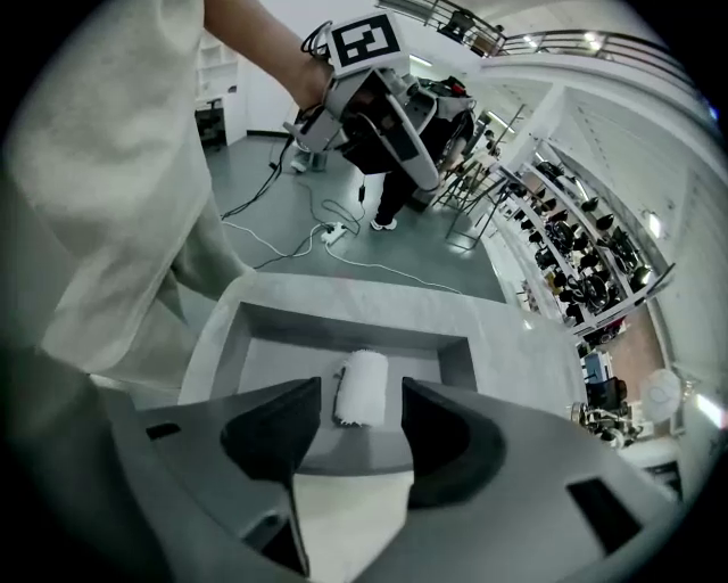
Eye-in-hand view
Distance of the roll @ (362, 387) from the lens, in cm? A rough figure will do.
The depth of the roll @ (362, 387) is 14 centimeters.

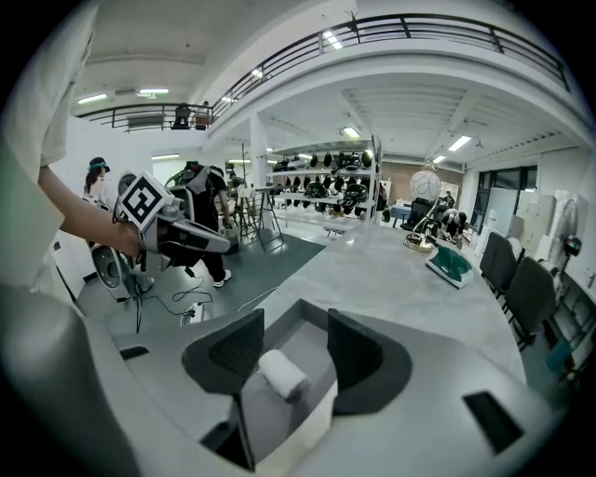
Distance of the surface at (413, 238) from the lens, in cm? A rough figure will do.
The depth of the surface at (413, 238) is 57 centimeters.

